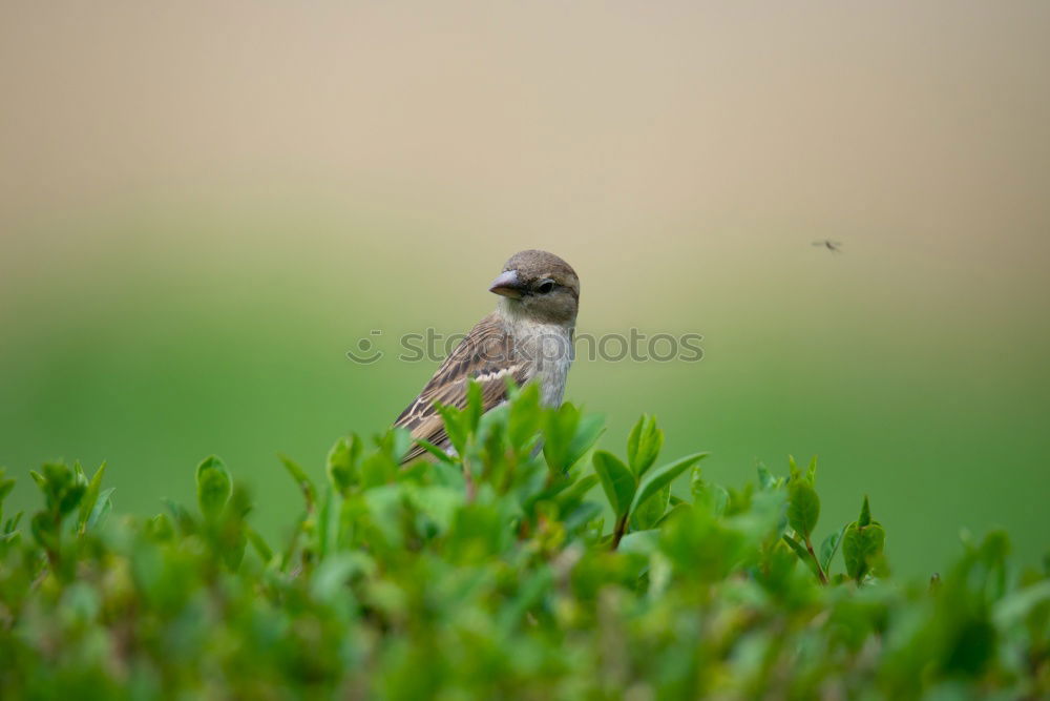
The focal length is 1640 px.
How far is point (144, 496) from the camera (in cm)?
74.5
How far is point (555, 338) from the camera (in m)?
0.680
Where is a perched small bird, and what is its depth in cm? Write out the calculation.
Position in the image: (505, 345)
Opposite edges: (404, 460), (574, 271)
Apparent size = √((574 - 404)² + (460 - 271)²) = 254 px
True size ≈ 10.5 cm
Depth = focal length × true size / apparent size = 1640 × 10.5 / 254 = 67.8 cm
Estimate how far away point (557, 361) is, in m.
0.671
